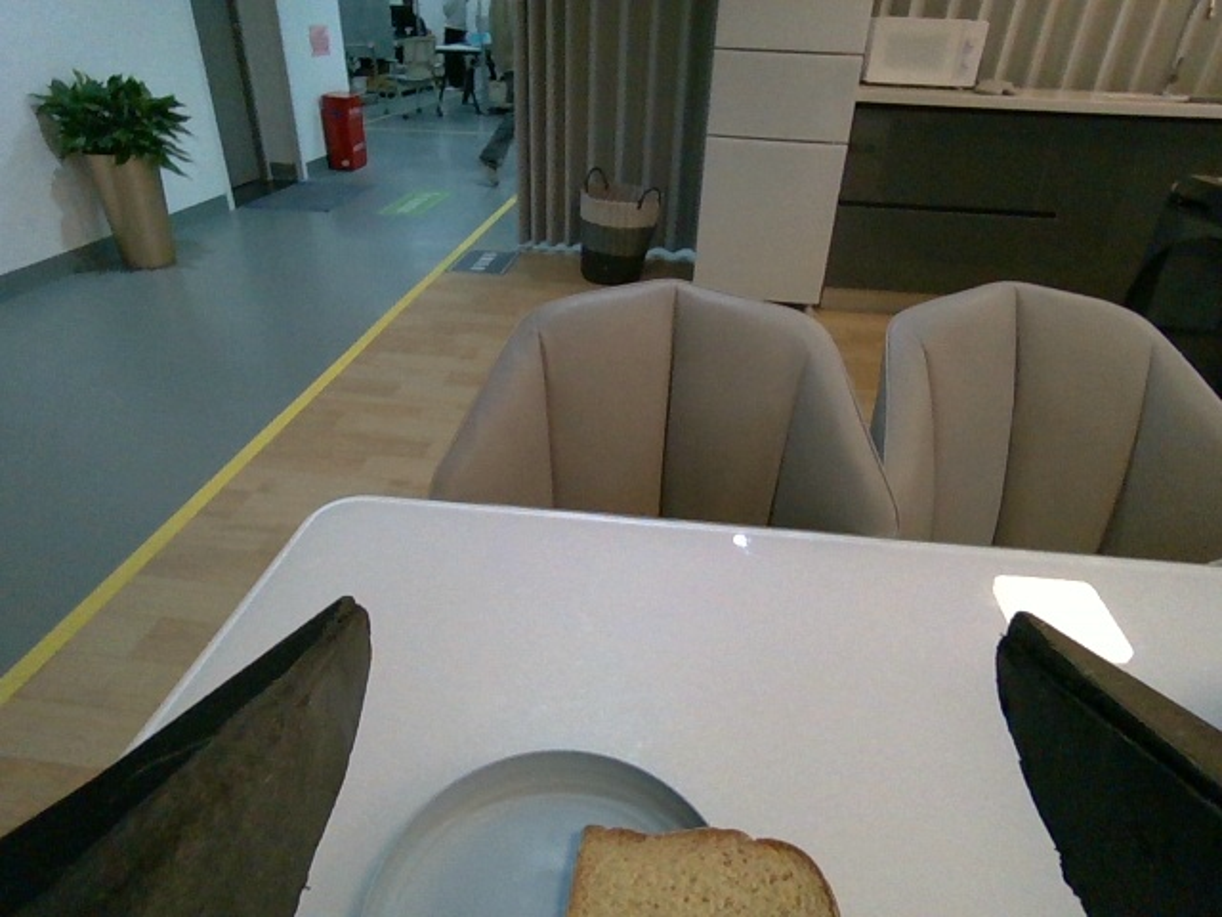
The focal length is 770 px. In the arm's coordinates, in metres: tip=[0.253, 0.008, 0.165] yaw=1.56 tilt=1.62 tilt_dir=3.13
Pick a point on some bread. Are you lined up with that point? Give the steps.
Bread: at (701, 881)
Spot straight below the gripper: below the picture
Gap right in the picture ≈ 0.048 m
Gap up in the picture ≈ 0.172 m
Picture right, in the arm's axes = (cos(yaw), sin(yaw)) = (cos(1.56), sin(1.56)) = (0.011, 1.000)
Picture up, in the arm's axes = (-sin(yaw), cos(yaw)) = (-1.000, 0.011)
Move = gap right × picture right + gap up × picture up = 0.048 × (0.011, 1.000) + 0.172 × (-1.000, 0.011) = (-0.171, 0.050) m
Target = tip + move = (0.253, 0.008) + (-0.171, 0.050) = (0.082, 0.058) m
Distance to move = √((-0.171)² + 0.050²) = 0.178 m
Lined up (within 0.02 m)? 0.178 ≥ 0.02, so no
